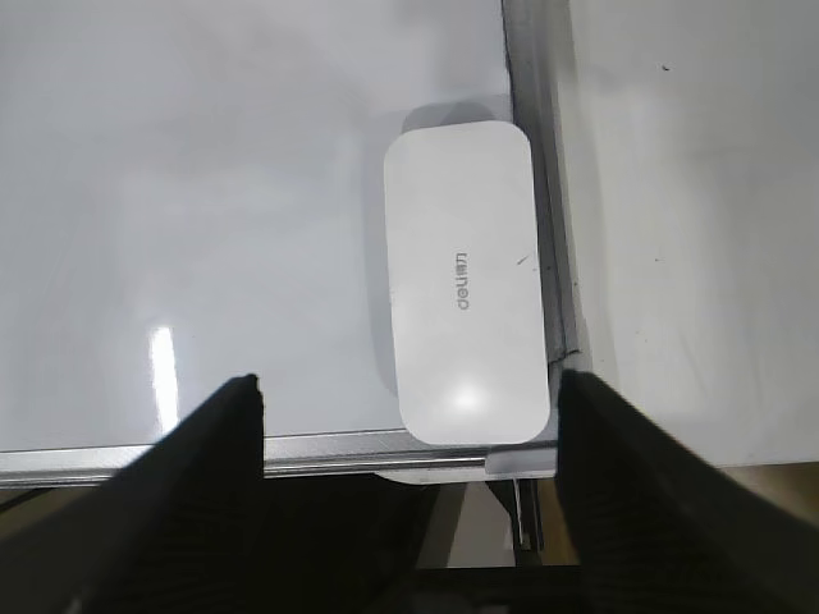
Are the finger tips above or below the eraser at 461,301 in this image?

below

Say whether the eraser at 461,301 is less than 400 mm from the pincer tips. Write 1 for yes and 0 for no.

1

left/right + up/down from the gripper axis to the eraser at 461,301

right: 25 mm; down: 42 mm

